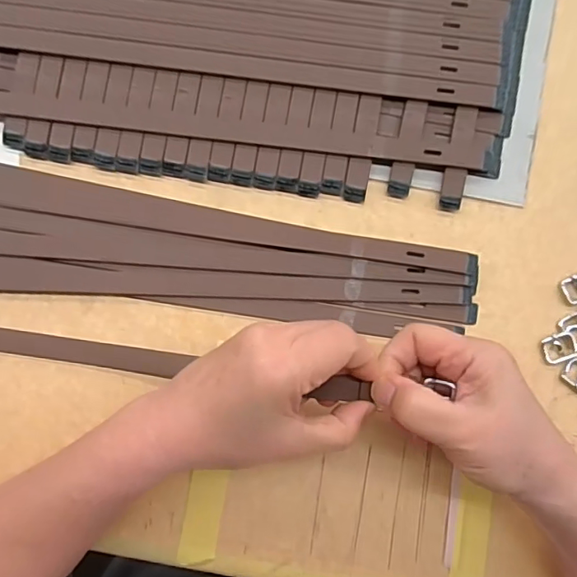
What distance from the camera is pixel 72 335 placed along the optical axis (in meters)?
0.353

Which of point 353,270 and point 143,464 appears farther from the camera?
point 353,270

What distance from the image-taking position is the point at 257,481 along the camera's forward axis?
334 millimetres

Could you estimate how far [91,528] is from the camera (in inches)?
11.35

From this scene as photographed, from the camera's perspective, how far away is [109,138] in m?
0.375

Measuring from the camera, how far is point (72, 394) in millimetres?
343

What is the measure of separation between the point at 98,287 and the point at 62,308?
1.09 inches

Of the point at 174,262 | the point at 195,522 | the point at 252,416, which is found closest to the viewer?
the point at 252,416

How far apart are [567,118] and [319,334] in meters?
0.267

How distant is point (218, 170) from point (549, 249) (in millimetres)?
240

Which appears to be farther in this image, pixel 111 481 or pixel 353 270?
pixel 353 270

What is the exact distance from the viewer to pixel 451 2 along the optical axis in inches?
15.62

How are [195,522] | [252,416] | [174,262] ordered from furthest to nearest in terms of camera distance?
[174,262] → [195,522] → [252,416]

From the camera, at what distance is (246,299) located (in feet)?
1.190

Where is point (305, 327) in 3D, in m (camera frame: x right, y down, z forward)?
(0.009, 0.021, 0.270)

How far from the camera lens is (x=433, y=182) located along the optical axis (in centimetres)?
38.2

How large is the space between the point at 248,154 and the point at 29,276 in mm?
171

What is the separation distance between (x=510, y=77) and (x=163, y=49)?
0.245 meters

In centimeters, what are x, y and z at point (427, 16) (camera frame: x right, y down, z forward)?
(9.7, -18.7, 39.4)

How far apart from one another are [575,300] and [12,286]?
387 millimetres

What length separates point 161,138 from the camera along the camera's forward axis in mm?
376

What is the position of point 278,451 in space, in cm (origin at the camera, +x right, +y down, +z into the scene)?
(-0.5, 8.7, 27.2)

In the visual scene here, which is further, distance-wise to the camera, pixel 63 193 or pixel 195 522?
pixel 63 193
